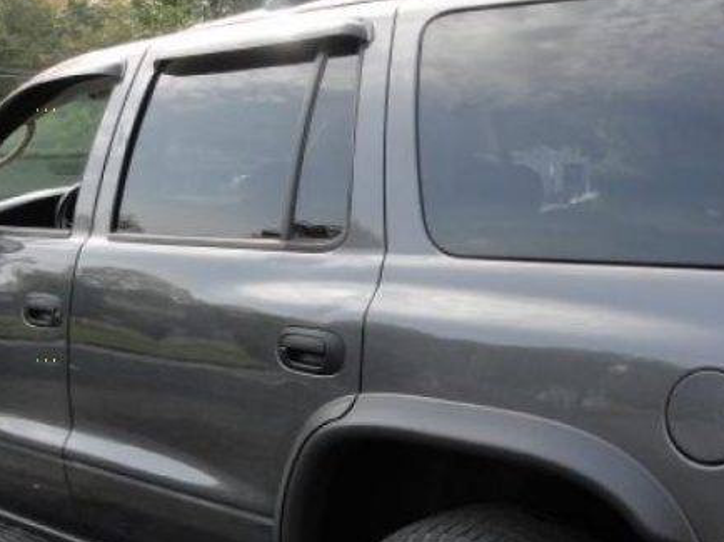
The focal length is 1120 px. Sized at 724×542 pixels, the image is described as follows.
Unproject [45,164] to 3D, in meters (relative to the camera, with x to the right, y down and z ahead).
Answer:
(-1.06, -0.35, 3.99)

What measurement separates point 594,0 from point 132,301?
1392 mm

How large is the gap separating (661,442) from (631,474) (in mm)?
80

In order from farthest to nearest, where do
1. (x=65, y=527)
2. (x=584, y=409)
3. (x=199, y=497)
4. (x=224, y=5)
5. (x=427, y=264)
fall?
1. (x=224, y=5)
2. (x=65, y=527)
3. (x=199, y=497)
4. (x=427, y=264)
5. (x=584, y=409)

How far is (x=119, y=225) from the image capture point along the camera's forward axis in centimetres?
315

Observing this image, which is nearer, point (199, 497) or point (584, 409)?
point (584, 409)

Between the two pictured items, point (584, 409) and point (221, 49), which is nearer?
point (584, 409)

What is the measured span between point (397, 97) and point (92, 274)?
105 cm

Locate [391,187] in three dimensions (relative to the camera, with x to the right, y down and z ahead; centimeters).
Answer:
(7, -18, 247)

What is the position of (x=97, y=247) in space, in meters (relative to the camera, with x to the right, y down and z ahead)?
(-0.70, -0.06, 3.13)

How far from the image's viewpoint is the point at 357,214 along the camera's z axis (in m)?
2.52

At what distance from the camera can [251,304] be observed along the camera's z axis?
2.61 metres

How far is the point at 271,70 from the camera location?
2897mm

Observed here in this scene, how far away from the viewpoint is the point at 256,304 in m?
2.60

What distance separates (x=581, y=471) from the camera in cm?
192

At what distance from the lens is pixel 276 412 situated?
2.52m

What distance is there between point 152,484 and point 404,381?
948 millimetres

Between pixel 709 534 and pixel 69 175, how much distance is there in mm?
2745

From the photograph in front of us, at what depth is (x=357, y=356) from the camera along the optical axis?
2.35 metres

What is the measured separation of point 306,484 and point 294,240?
571mm

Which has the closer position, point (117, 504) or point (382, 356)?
point (382, 356)

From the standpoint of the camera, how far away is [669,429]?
6.05 ft

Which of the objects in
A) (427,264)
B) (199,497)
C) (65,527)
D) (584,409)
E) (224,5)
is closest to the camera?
(584,409)
